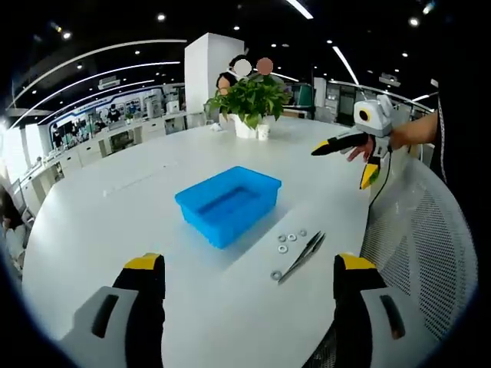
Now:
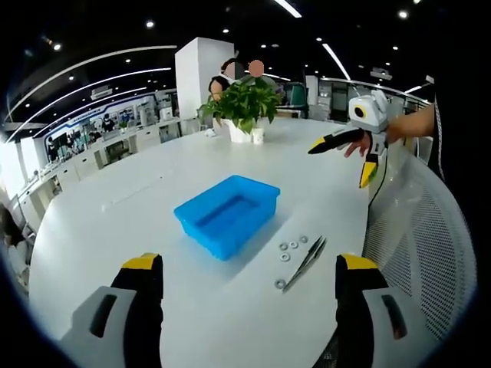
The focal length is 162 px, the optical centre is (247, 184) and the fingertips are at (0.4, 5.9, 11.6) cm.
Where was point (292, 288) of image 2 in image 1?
[288, 280]
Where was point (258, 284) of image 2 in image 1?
[254, 275]
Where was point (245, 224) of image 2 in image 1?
[245, 214]
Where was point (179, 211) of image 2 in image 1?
[180, 198]
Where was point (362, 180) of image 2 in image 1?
[363, 181]
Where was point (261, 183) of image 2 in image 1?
[264, 175]
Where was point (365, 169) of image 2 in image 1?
[366, 170]
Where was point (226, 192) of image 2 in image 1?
[228, 183]
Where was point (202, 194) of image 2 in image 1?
[204, 182]
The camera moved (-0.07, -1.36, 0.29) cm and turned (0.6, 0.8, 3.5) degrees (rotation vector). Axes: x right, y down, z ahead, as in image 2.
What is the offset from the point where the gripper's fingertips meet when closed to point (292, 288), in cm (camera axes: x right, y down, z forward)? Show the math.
In image 1: (288, 280)
Lens distortion: too large to triangulate
Depth ≈ 17.8 cm
Right of the camera ≈ 6.0 cm
Down from the camera ≈ 14.0 cm
Offset = (right, down, depth) − fingertips = (6.0, 14.0, 17.8) − (0.4, 5.9, 11.6) = (5.6, 8.1, 6.2) cm
Between the fingers? no
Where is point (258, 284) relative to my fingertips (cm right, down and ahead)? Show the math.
In image 1: (254, 275)
Lens distortion: too large to triangulate
Depth ≈ 18.9 cm
Right of the camera ≈ 1.4 cm
Down from the camera ≈ 13.6 cm
Offset = (right, down, depth) − fingertips = (1.4, 13.6, 18.9) − (0.4, 5.9, 11.6) = (1.0, 7.7, 7.3) cm
Between the fingers? no
